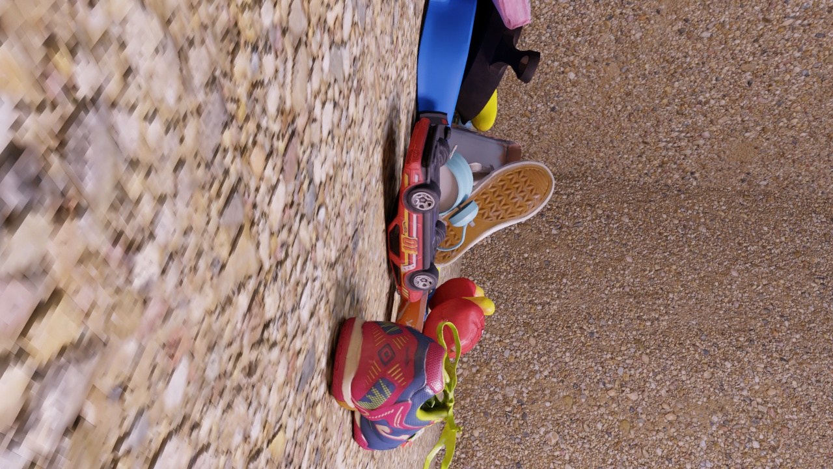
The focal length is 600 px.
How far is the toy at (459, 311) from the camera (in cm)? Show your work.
Edges: (480, 287), (433, 339)
Actual span parallel to the image plane: about 13.1 cm
Span in the image = sqrt((480 - 433)^2 + (339 - 287)^2) = 70 px
Depth = focal length * actual span / span in the image = 600 * 13.1 / 70 = 112.3 cm
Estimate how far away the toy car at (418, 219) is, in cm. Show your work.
Edges: (436, 113), (405, 299)
Actual span parallel to the image plane: about 18.6 cm
Span in the image = sqrt((436 - 405)^2 + (299 - 113)^2) = 189 px
Depth = focal length * actual span / span in the image = 600 * 18.6 / 189 = 59.0 cm
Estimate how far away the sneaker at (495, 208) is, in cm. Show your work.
Edges: (435, 256), (554, 187)
Actual span parallel to the image plane: about 20.5 cm
Span in the image = sqrt((554 - 435)^2 + (256 - 187)^2) = 138 px
Depth = focal length * actual span / span in the image = 600 * 20.5 / 138 = 89.1 cm
